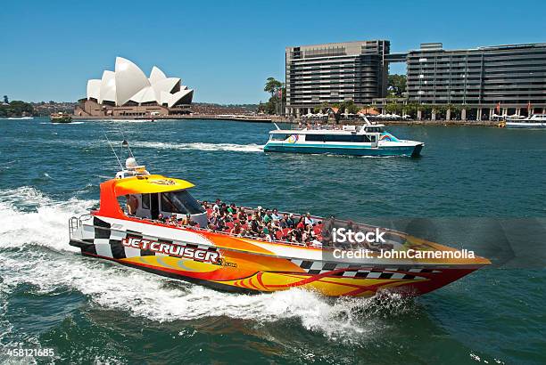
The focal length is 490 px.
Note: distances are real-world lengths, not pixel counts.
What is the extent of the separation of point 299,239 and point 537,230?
10.9 m

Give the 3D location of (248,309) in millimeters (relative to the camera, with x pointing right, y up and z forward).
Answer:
(-649, -3364, 12883)

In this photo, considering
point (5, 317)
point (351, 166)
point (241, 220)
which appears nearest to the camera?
point (5, 317)

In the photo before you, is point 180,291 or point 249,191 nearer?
point 180,291

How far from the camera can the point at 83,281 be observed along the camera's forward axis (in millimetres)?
15047

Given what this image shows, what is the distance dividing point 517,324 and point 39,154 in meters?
52.8

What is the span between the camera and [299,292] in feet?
41.5

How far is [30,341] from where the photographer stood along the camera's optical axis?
11.6 m

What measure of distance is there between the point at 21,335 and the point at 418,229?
35.6ft

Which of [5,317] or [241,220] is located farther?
[241,220]

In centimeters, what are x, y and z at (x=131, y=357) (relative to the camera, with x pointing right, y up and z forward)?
(-317, -393, 1091)

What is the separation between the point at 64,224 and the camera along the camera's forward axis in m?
21.0

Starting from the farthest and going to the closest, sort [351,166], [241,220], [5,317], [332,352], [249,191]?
[351,166] → [249,191] → [241,220] → [5,317] → [332,352]

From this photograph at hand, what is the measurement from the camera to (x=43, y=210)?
2359 centimetres

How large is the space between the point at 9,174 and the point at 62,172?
376cm

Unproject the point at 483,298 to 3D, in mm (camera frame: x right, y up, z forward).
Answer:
(6056, -3356, 14031)

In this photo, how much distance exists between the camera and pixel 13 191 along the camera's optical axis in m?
29.5

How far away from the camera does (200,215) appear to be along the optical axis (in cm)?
1520

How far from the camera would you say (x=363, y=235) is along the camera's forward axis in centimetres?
1228

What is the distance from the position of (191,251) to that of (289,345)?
4.14m

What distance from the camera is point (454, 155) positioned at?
57094 millimetres

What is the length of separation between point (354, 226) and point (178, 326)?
17.1 feet

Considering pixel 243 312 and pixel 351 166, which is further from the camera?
pixel 351 166
